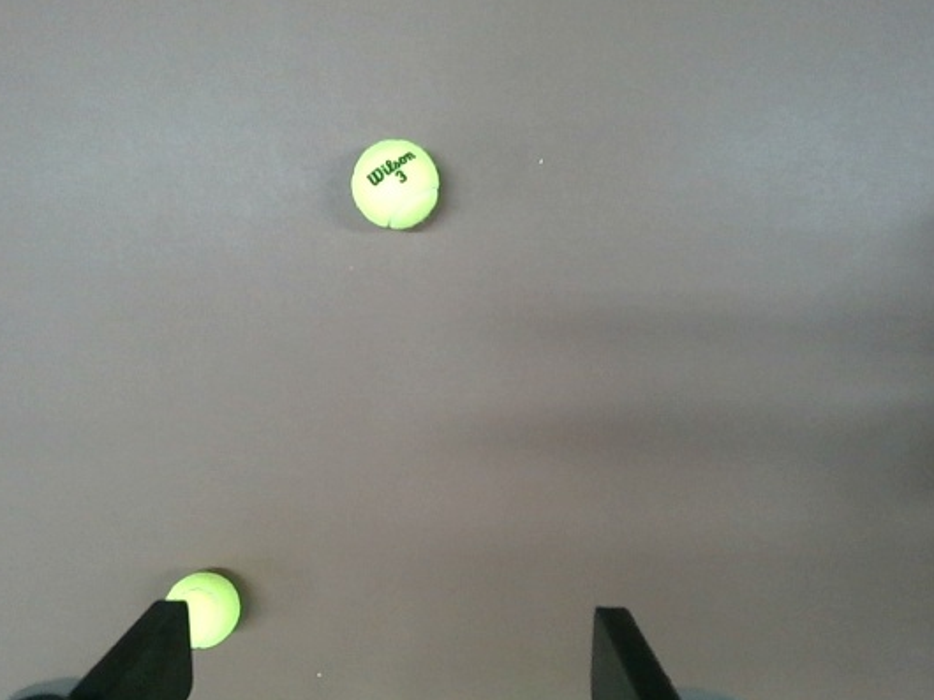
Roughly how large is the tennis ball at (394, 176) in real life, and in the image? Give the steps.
Physical size: about 6.6 cm
Endpoints: (394, 140), (394, 228)
Size in pixels = 228 - 140 = 88 px
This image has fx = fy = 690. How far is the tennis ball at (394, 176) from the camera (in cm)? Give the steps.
Depth = focal length * physical size / size in pixels = 690 * 6.6 / 88 = 51.8 cm
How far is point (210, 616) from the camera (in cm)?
60.4
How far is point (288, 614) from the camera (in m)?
0.663
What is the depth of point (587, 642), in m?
0.670
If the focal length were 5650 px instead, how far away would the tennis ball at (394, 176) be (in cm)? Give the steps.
Depth = focal length * physical size / size in pixels = 5650 * 6.6 / 88 = 423.8 cm
